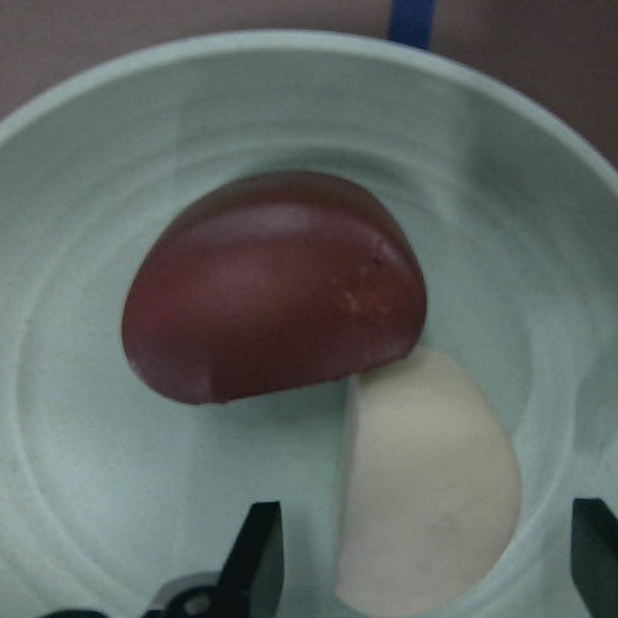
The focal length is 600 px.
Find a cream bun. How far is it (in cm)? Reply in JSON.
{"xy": [431, 488], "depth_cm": 13.1}
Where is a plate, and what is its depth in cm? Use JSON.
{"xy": [581, 258], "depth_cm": 14.4}
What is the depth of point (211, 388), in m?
0.12
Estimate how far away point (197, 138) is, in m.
0.13
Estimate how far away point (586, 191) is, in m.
0.13
